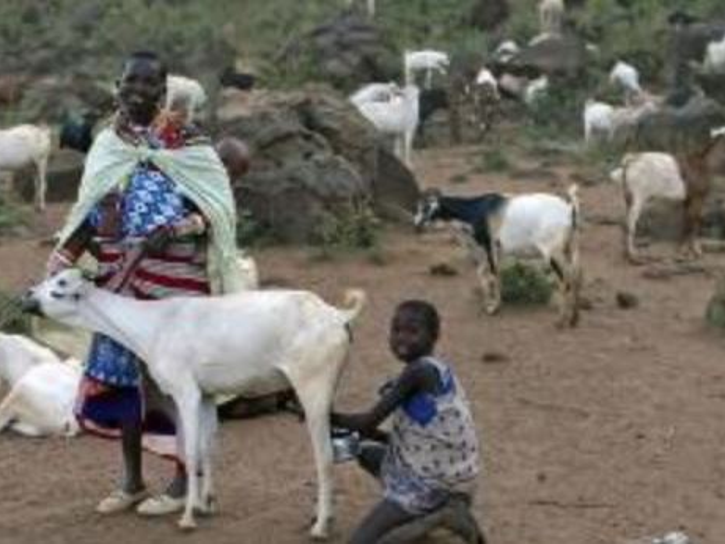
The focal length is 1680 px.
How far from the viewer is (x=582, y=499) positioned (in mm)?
6636

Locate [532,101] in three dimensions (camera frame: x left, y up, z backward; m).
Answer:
(-2.15, 2.16, -21.33)

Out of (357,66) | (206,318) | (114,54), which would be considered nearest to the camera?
(206,318)

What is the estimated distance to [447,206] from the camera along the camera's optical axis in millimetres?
10357

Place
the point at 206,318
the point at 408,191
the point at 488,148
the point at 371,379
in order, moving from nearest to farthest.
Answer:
1. the point at 206,318
2. the point at 371,379
3. the point at 408,191
4. the point at 488,148

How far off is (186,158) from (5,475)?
72.3 inches

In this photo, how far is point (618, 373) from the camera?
8859mm

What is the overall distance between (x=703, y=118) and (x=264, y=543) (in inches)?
502

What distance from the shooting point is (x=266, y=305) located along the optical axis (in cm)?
580

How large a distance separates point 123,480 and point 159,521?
0.90 ft

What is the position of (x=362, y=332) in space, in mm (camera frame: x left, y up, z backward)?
(0, -359, -9958)

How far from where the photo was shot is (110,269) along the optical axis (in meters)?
6.05

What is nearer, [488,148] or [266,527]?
[266,527]

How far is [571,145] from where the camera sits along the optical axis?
18.9 m

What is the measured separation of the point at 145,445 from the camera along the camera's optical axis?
20.7ft

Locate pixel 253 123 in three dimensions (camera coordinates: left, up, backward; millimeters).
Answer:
(856, 1172, -13237)

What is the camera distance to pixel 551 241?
10064mm

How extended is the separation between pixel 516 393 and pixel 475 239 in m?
2.06

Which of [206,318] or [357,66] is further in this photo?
[357,66]

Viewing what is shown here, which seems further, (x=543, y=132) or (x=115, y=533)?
(x=543, y=132)

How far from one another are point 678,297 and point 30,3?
22.3 meters

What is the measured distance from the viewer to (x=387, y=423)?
6.92 meters

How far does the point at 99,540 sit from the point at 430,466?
50.4 inches
